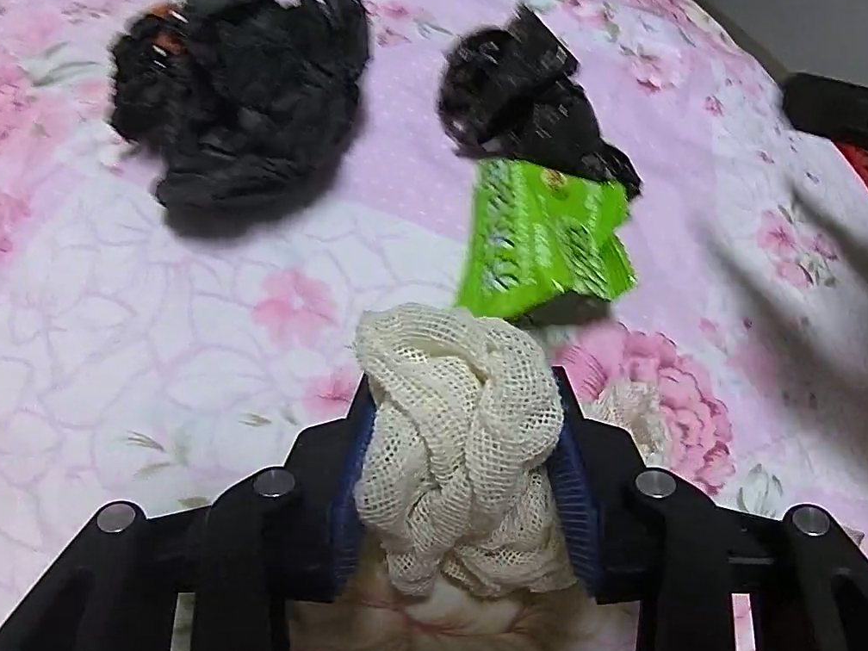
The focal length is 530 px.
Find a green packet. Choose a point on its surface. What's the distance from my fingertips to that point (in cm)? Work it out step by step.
Where the fingertips would meet: pixel (457, 394), depth: about 13.1 cm
Green packet: pixel (542, 240), depth: about 14.6 cm
Ahead = object depth - fingertip depth = 14.6 - 13.1 = 1.5 cm
Right of the fingertips: about 2.4 cm
Down from the fingertips: about -3.9 cm
Total distance = sqrt(ahead^2 + right^2 + down^2) = sqrt(1.5^2 + 2.4^2 + (-3.9)^2) = 4.8 cm
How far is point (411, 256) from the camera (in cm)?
16.5
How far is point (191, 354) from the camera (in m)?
0.129
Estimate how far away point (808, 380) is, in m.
0.164
